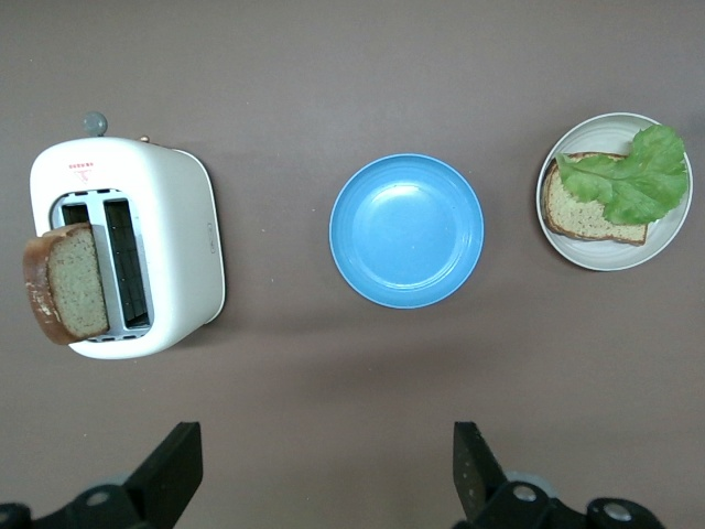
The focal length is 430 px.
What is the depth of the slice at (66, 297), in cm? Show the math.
Actual size ≈ 10.3 cm
Edges: (54, 229), (74, 342)
Size in the image = √((74 - 54)² + (342 - 229)²) = 115 px
Distance = focal length · actual size / size in the image = 430 · 10.3 / 115 = 38.5 cm
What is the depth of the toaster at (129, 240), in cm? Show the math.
Actual size ≈ 21.5 cm
Edges: (112, 138), (148, 354)
Size in the image = √((148 - 112)² + (354 - 138)²) = 219 px
Distance = focal length · actual size / size in the image = 430 · 21.5 / 219 = 42.2 cm
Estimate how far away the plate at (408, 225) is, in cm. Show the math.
Actual size ≈ 19.9 cm
Edges: (406, 153), (406, 308)
Size in the image = 308 - 153 = 155 px
Distance = focal length · actual size / size in the image = 430 · 19.9 / 155 = 55.2 cm
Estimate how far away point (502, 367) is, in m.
0.60
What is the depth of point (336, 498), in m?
0.63
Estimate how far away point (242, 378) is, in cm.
60.4
